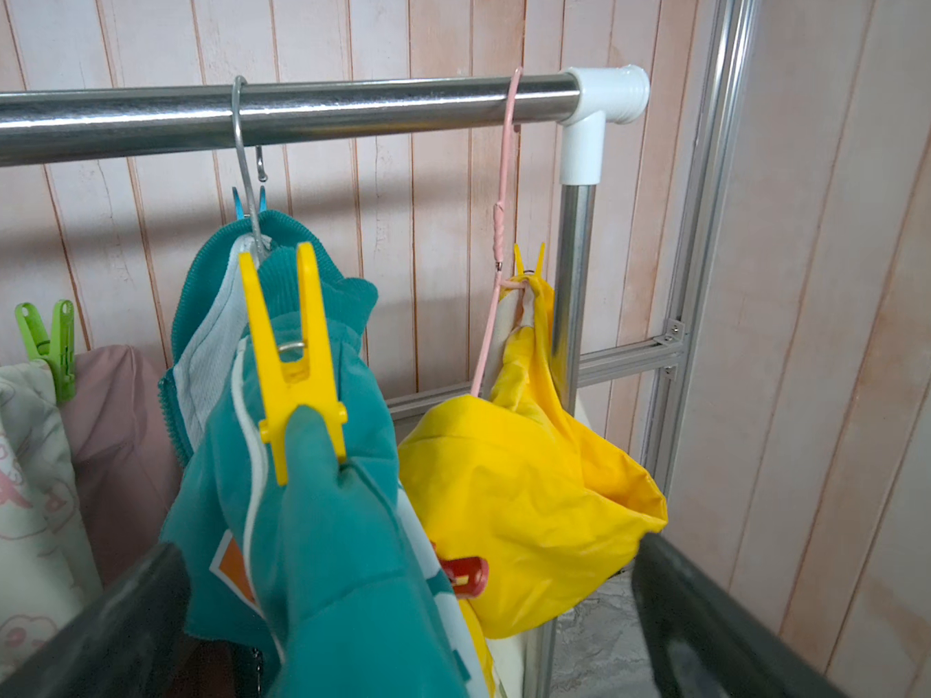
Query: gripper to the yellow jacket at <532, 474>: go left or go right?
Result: right
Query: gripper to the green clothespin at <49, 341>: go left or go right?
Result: left
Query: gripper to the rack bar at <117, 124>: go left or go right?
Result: left
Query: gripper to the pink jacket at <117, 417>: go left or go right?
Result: left
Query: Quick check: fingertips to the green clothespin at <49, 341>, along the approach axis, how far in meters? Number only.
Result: 0.155
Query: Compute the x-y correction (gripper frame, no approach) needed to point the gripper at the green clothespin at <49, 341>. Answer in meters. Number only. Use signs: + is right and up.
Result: [-0.199, -0.048]
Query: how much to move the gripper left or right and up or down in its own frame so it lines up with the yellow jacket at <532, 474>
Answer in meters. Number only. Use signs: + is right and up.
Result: [0.063, -0.095]
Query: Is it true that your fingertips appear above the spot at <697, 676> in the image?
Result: yes
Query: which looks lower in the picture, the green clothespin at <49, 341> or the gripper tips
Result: the gripper tips
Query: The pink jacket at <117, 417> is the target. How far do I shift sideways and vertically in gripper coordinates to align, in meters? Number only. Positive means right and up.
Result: [-0.180, -0.104]
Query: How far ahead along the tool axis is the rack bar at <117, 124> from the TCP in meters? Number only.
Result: 0.107
